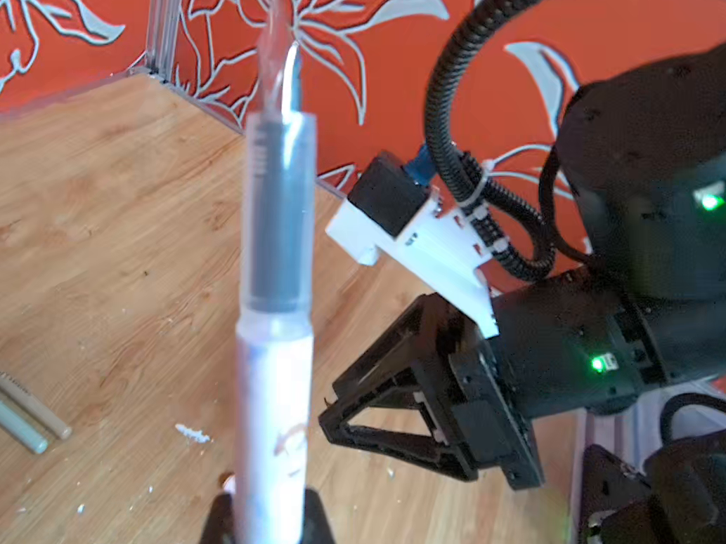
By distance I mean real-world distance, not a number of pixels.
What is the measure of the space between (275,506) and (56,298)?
15.73 inches

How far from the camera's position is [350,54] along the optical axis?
0.642 meters

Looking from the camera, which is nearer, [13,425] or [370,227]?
[370,227]

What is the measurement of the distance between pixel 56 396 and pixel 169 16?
0.604 metres

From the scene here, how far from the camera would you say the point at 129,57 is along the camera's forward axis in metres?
0.681

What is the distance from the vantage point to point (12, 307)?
1.157 ft

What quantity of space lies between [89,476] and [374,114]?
0.542 metres

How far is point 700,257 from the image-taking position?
0.591ft

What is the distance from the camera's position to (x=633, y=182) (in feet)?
0.554

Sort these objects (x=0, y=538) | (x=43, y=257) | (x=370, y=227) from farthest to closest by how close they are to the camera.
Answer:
(x=43, y=257) > (x=0, y=538) > (x=370, y=227)

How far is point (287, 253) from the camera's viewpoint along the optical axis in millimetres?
68

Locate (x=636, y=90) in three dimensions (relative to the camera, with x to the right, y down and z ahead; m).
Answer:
(0.093, -0.061, 0.190)

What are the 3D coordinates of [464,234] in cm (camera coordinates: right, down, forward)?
(4.5, -1.8, 24.1)

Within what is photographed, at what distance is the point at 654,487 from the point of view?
0.404 metres

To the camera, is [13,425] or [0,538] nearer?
[0,538]

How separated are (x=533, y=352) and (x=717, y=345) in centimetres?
6.1

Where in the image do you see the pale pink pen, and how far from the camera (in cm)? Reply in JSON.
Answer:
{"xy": [276, 354], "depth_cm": 6.8}

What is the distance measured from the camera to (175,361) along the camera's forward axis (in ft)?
1.290
